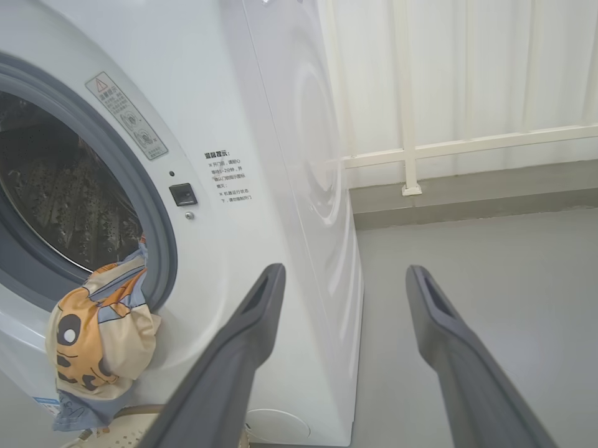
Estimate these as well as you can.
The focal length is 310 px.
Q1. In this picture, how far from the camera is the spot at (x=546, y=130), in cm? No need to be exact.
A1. 80 cm

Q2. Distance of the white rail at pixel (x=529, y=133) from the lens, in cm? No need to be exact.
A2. 81 cm

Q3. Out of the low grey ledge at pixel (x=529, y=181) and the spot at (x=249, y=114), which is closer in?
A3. the spot at (x=249, y=114)

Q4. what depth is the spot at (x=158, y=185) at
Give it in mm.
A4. 311 mm

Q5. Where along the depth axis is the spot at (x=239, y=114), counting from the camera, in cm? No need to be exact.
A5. 24 cm

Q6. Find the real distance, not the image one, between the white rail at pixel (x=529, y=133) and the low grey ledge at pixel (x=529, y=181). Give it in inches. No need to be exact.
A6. 6 in

